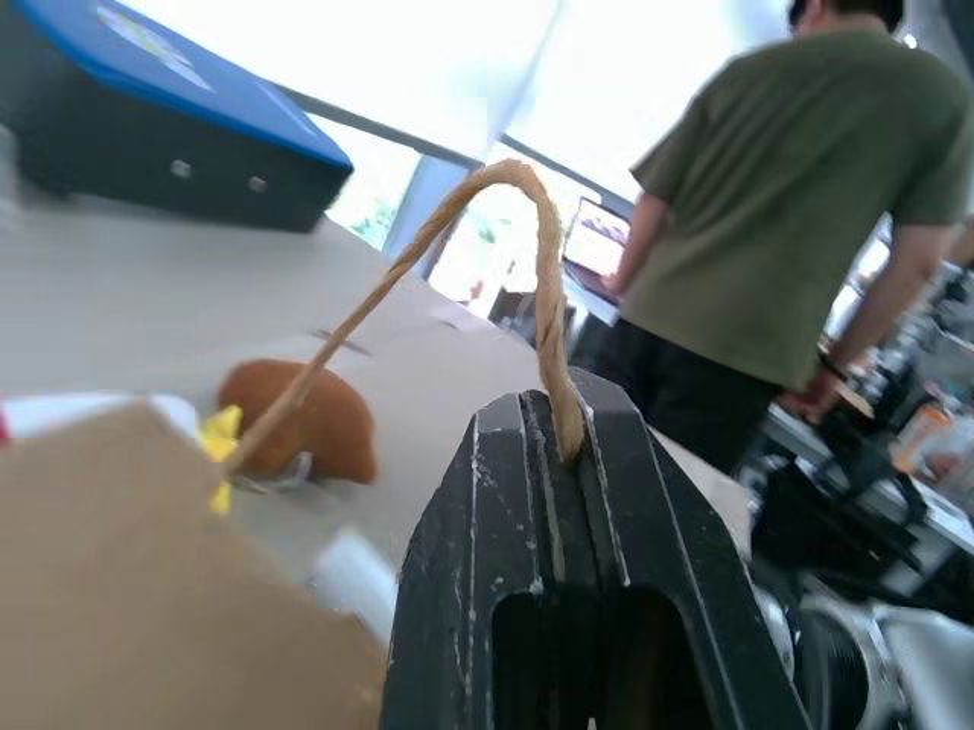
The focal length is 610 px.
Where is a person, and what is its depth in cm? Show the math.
Location: (763, 198)
Opposite edges: (671, 130), (902, 310)
Apparent span = sqrt((902 - 671)**2 + (310 - 130)**2) = 293 px
Actual span ~ 53.7 cm
Distance from the camera = focal length * actual span / apparent span = 610 * 53.7 / 293 = 111.8 cm
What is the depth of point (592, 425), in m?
0.07
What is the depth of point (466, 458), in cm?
7.1
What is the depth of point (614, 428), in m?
0.07
